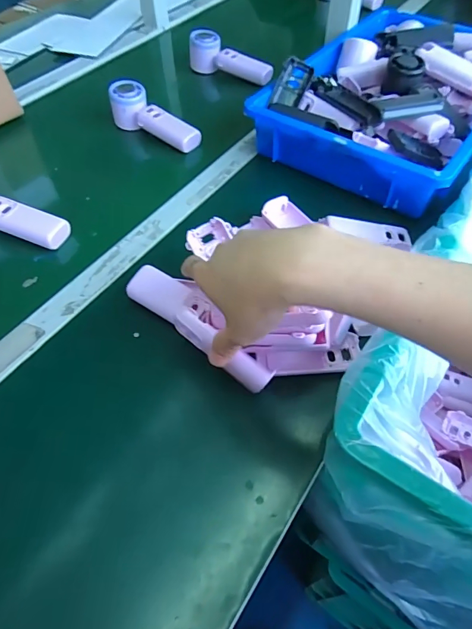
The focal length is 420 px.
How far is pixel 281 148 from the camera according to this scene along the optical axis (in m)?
0.581

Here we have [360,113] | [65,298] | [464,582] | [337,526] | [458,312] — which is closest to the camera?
[458,312]

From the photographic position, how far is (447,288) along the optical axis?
217mm

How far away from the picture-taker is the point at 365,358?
0.351 meters

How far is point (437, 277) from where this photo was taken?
22.1cm

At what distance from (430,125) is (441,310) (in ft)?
1.424

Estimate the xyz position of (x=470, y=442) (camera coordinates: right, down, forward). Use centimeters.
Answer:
(29.1, 15.8, 51.5)

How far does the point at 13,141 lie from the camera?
0.734 m

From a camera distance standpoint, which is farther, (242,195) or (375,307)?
(242,195)

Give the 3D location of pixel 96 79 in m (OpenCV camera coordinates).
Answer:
(-0.277, -0.466, 0.824)

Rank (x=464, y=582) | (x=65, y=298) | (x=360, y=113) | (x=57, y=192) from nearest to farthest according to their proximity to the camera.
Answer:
(x=464, y=582)
(x=65, y=298)
(x=360, y=113)
(x=57, y=192)

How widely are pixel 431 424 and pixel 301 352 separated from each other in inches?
9.43

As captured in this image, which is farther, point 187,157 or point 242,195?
point 187,157

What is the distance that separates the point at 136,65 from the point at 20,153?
352mm

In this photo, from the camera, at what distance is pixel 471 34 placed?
2.143 feet

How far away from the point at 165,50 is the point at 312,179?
61.8 cm

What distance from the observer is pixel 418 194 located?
50.6cm

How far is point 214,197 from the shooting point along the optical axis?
580mm

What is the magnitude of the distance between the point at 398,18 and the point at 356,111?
1.091 ft

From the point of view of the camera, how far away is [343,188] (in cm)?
56.7

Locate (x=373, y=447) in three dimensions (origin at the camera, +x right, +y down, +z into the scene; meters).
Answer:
(0.100, 0.097, 0.301)

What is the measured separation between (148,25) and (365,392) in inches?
37.75

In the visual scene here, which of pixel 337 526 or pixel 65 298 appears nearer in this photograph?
pixel 337 526
